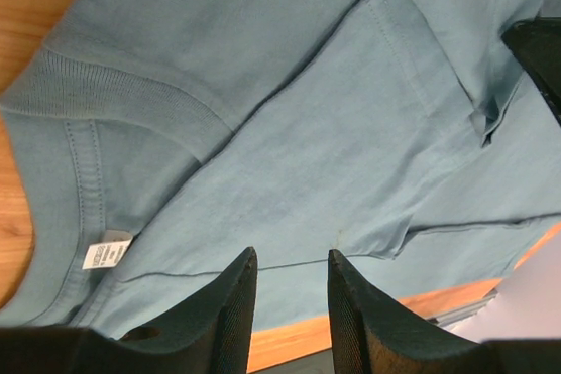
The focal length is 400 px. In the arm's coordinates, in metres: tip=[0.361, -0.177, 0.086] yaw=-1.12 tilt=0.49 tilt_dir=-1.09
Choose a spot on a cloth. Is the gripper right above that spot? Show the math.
Cloth: pixel (212, 109)
Going straight down, the gripper lands at: (227, 154)
Error right in the image ≈ -0.003 m
Error up in the image ≈ 0.026 m
Image right, in the arm's axes = (cos(yaw), sin(yaw)) = (cos(-1.12), sin(-1.12)) = (0.436, -0.900)
Image up, in the arm's axes = (-sin(yaw), cos(yaw)) = (0.900, 0.436)
Move = error right × image right + error up × image up = -0.003 × (0.436, -0.900) + 0.026 × (0.900, 0.436) = (0.022, 0.014) m
Goal = tip + move = (0.361, -0.177) + (0.022, 0.014) = (0.383, -0.163) m
Distance to move = √(0.022² + 0.014²) = 0.026 m
Lined up (within 0.02 m)? 0.026 ≥ 0.02, so no
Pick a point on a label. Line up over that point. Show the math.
Label: pixel (104, 255)
Going straight down, the gripper lands at: (227, 154)
Error right in the image ≈ -0.070 m
Error up in the image ≈ -0.037 m
Image right, in the arm's axes = (cos(yaw), sin(yaw)) = (cos(-1.12), sin(-1.12)) = (0.436, -0.900)
Image up, in the arm's axes = (-sin(yaw), cos(yaw)) = (0.900, 0.436)
Move = error right × image right + error up × image up = -0.070 × (0.436, -0.900) + (-0.037) × (0.900, 0.436) = (-0.064, 0.047) m
Goal = tip + move = (0.361, -0.177) + (-0.064, 0.047) = (0.297, -0.130) m
Distance to move = √((-0.064)² + 0.047²) = 0.079 m
Lined up already (within 0.02 m)? 0.079 ≥ 0.02, so no
